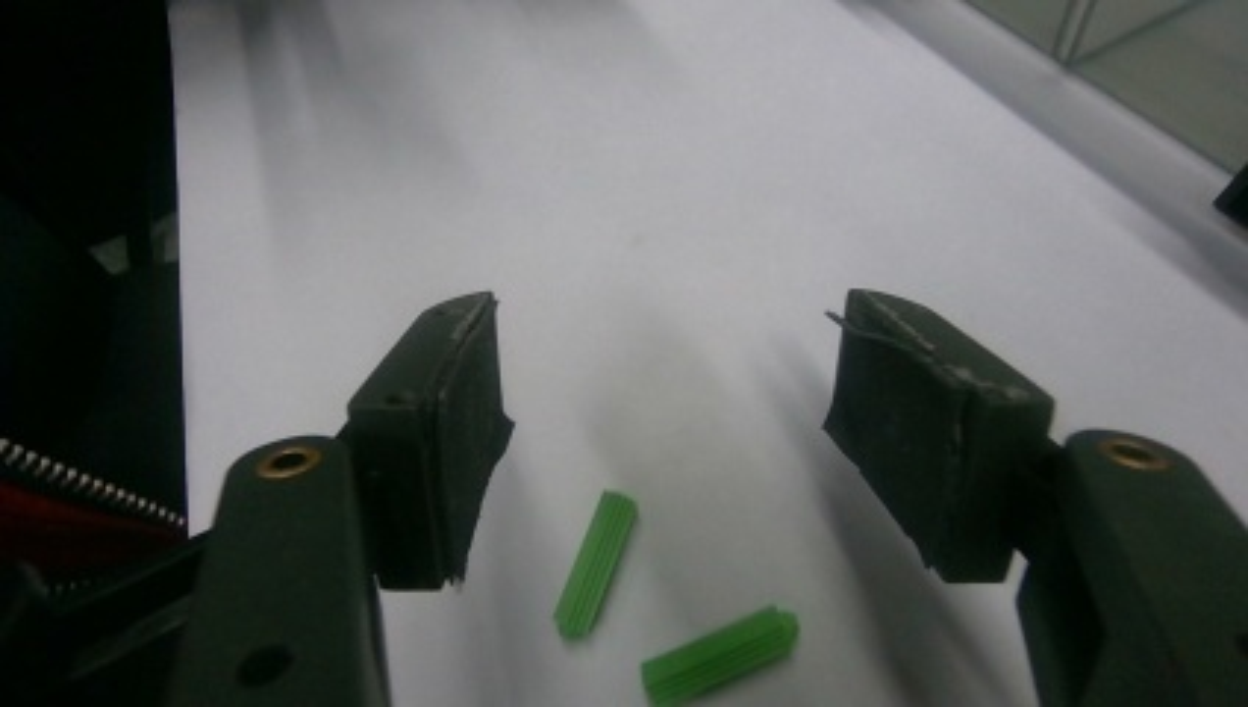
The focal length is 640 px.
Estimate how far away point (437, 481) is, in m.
0.07
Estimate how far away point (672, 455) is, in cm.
11.9
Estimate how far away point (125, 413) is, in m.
0.17
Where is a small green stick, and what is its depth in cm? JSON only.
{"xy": [604, 540], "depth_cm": 11.3}
